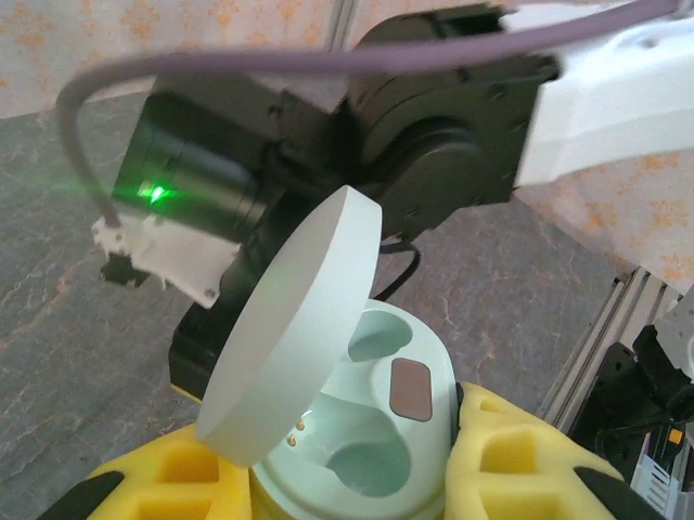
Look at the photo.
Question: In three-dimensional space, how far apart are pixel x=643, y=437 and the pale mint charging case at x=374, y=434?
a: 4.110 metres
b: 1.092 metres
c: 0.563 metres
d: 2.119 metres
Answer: c: 0.563 metres

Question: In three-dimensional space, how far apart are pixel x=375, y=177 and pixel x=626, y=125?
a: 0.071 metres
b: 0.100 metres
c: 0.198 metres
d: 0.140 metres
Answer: b: 0.100 metres

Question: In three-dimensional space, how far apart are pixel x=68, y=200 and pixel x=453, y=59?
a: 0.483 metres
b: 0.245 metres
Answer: a: 0.483 metres

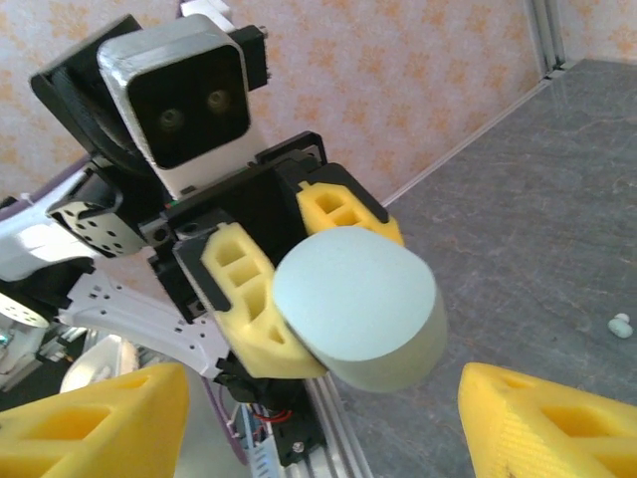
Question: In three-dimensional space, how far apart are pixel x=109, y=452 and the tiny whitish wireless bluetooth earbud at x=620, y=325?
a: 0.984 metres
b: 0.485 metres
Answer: b: 0.485 metres

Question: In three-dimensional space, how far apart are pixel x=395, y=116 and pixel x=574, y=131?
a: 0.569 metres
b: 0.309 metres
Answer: b: 0.309 metres

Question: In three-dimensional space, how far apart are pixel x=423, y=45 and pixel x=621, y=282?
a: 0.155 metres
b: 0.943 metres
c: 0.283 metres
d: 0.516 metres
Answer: d: 0.516 metres

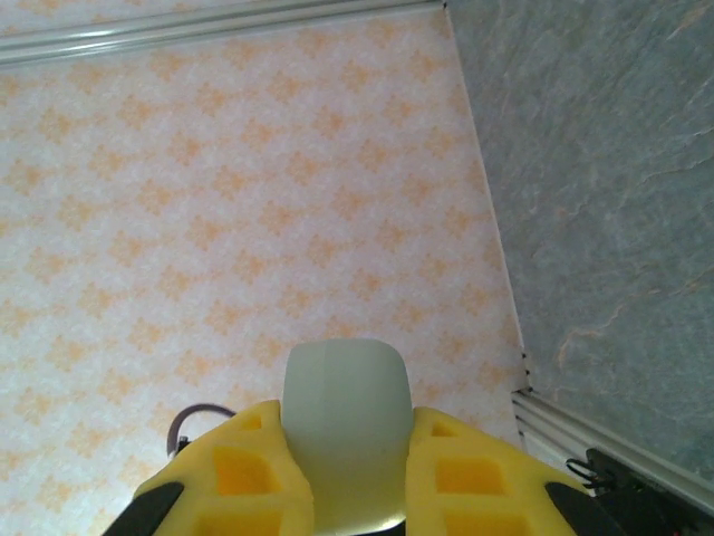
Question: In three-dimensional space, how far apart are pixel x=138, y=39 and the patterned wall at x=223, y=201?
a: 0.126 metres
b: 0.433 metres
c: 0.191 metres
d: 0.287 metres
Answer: d: 0.287 metres

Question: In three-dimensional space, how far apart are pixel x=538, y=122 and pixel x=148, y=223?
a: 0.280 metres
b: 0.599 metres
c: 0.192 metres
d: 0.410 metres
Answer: b: 0.599 metres

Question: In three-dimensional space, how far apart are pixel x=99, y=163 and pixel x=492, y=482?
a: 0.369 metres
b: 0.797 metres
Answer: b: 0.797 metres

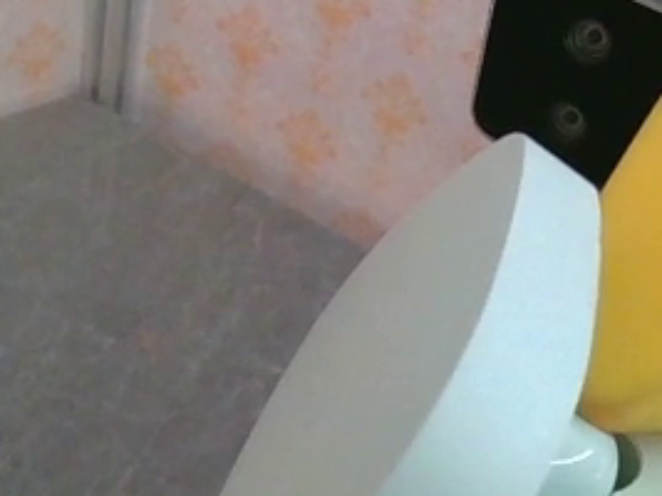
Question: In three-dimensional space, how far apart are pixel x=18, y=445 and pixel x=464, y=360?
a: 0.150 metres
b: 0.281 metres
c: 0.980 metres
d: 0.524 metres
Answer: d: 0.524 metres

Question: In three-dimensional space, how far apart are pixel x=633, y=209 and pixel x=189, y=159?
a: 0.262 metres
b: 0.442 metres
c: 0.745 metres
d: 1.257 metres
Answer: c: 0.745 metres

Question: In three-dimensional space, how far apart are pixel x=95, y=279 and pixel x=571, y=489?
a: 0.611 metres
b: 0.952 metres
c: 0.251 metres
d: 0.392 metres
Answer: a: 0.611 metres

